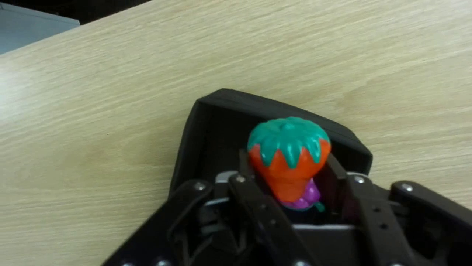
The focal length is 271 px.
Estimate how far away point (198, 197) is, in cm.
11.0
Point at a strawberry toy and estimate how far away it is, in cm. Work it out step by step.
Position in the image: (289, 147)
Edges: (248, 151), (321, 169)
Span in the image = √((321 − 248)² + (169 − 151)²) = 75 px
True span ≈ 4.0 cm
Distance = focal length × true span / span in the image = 271 × 4.0 / 75 = 14.5 cm
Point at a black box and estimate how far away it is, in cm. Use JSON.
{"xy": [236, 96], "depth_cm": 22.9}
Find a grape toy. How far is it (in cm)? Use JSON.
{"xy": [307, 194], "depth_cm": 15.8}
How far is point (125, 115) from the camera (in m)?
0.283
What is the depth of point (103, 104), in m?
0.285
